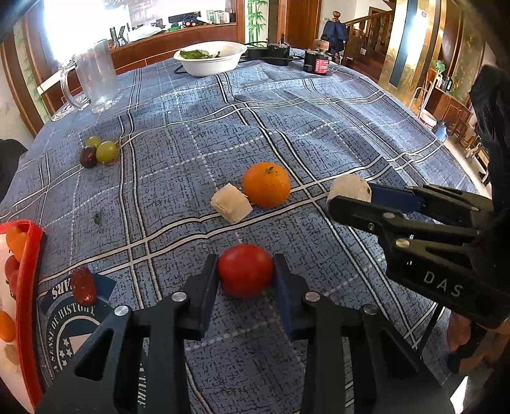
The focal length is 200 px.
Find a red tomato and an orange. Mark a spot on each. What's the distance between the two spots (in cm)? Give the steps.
Red tomato: pixel (245, 274), depth ≈ 10.1 cm
Orange: pixel (267, 184), depth ≈ 13.8 cm
Difference in the image plane ≈ 5.5 cm
Depth difference = 13.8 - 10.1 = 3.7 cm
Distance = sqrt(difference in the image plane^2 + depth difference^2) = sqrt(5.5^2 + 3.7^2) = 6.6 cm
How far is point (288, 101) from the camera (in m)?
0.258
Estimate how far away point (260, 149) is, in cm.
19.3
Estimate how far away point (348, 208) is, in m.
0.116
